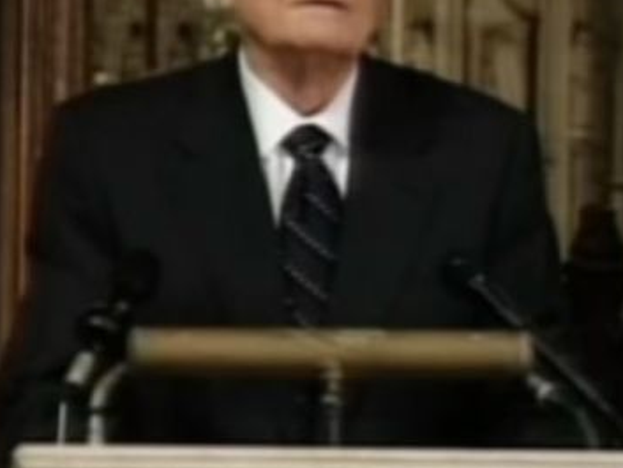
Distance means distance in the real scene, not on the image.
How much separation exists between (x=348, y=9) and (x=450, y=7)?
13185 millimetres

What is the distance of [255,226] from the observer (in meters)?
7.29

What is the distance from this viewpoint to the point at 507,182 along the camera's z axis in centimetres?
742

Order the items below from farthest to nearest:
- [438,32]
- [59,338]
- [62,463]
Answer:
[438,32] > [59,338] > [62,463]

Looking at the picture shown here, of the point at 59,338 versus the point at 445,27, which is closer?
the point at 59,338

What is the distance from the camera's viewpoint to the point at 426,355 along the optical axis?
649 cm

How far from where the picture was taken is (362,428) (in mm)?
6998

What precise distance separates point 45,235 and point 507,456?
1322mm

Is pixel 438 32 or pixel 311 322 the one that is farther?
pixel 438 32

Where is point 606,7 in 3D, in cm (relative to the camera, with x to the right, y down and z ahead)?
(69, -53, 2059)

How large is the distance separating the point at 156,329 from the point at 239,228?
2.27 feet

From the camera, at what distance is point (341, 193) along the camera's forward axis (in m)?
7.38

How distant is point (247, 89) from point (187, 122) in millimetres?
68

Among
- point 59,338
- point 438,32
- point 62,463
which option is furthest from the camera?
point 438,32

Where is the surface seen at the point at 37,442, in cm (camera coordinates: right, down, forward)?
(-21, 16, 675)

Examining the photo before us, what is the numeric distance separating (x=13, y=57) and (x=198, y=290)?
123 inches

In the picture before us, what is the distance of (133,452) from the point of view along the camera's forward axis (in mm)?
5962

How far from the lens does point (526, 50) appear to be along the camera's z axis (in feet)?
66.6

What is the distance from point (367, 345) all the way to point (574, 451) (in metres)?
0.21

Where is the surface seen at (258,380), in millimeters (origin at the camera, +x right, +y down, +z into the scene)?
(-41, 114, 6849)

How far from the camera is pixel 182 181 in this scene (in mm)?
7355

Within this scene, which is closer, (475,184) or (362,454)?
(362,454)

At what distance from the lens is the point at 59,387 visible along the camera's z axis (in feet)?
22.3
